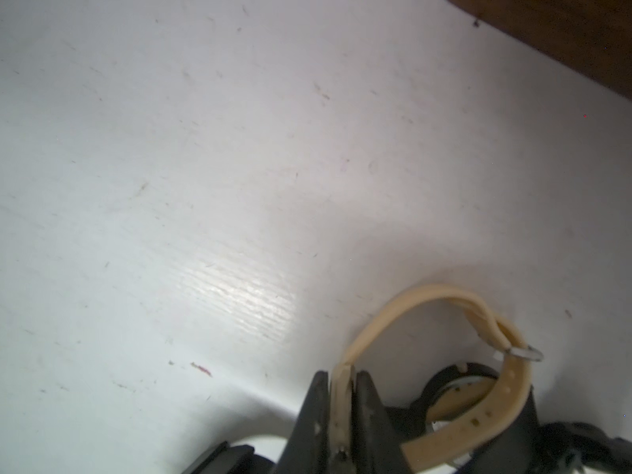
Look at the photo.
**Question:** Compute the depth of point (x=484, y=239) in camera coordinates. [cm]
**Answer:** 10.0 cm

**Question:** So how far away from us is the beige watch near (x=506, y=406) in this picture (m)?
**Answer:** 0.089 m

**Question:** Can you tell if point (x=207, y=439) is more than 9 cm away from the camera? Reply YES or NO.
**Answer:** YES

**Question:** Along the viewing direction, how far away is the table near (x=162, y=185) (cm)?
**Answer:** 11.1 cm

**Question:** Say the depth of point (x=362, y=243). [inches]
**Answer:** 4.2 in

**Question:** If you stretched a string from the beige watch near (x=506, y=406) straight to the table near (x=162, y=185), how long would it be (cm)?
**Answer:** 15.1 cm

